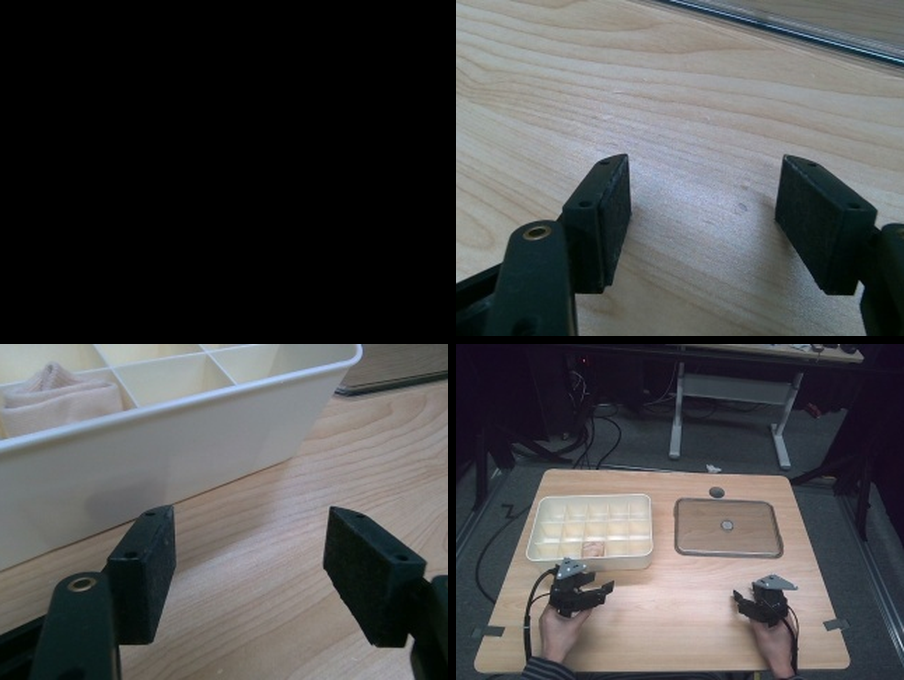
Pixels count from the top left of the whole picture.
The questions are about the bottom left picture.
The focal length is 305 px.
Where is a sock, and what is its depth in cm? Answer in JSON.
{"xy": [56, 398], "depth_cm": 12.5}
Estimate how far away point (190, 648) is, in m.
0.137
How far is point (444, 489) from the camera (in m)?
0.227
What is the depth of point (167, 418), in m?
0.109
